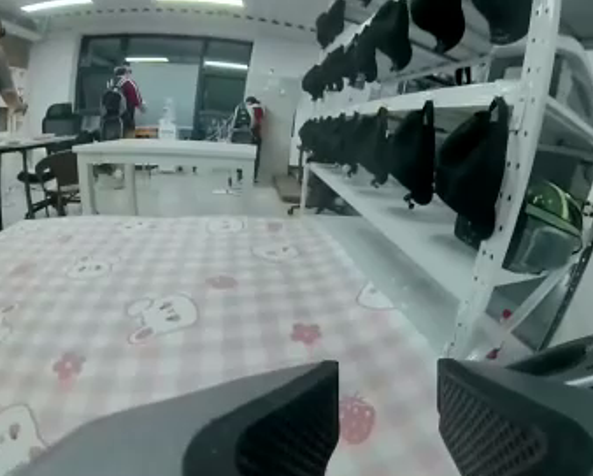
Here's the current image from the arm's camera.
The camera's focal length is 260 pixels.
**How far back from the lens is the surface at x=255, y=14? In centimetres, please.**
The camera is 384 centimetres from the surface at x=255, y=14.

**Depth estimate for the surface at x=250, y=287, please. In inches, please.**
Looks like 15 inches.

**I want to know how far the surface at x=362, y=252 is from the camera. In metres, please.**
That's 1.65 metres.

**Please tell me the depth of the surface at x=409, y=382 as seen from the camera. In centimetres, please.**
The surface at x=409, y=382 sits about 21 centimetres away.

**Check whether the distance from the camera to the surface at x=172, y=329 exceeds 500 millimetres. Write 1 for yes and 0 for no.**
0

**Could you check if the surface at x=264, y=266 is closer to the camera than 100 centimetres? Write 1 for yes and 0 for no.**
1

